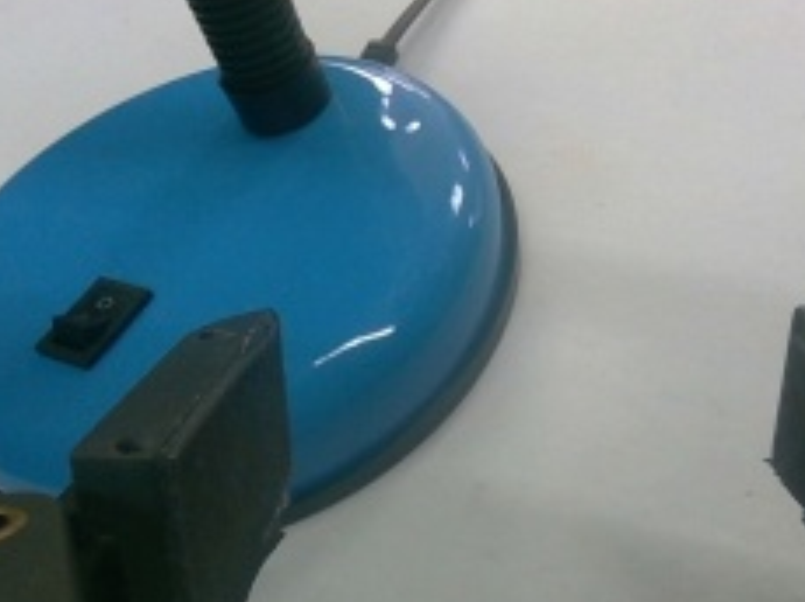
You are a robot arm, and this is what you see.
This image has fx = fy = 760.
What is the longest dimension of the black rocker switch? 2.1 cm.
